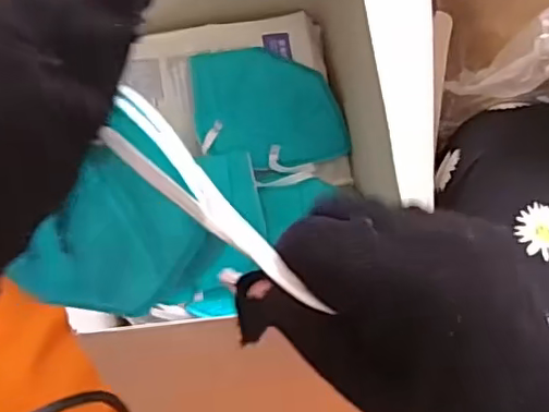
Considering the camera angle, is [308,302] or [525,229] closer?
[308,302]

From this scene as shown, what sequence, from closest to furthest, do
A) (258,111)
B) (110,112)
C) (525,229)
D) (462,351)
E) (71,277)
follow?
1. (462,351)
2. (110,112)
3. (71,277)
4. (525,229)
5. (258,111)

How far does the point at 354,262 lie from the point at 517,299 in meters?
0.058

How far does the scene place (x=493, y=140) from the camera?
0.502 m

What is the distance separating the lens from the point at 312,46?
0.545m

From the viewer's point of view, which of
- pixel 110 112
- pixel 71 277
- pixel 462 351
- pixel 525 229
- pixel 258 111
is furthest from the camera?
pixel 258 111

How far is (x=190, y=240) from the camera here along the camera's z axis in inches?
9.67

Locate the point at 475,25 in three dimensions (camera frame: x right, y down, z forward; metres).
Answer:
(0.182, -0.163, 0.581)

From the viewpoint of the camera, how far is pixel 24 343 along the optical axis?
0.455 m

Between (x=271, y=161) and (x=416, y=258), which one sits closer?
(x=416, y=258)

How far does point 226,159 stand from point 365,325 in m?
0.296

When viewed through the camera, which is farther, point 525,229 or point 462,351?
point 525,229

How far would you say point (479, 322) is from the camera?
20.9 cm

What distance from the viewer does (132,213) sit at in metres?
0.259

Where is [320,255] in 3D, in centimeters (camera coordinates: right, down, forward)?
(1.6, 1.7, 22.0)

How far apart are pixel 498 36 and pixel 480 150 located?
0.119 metres

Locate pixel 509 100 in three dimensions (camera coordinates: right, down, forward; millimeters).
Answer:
(196, -88, 534)

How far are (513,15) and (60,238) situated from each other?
0.424m

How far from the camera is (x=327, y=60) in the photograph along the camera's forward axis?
563 millimetres

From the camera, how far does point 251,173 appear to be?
49.4cm

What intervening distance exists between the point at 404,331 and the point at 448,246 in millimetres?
33

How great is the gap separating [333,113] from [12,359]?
296 millimetres

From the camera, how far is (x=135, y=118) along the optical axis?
250 mm
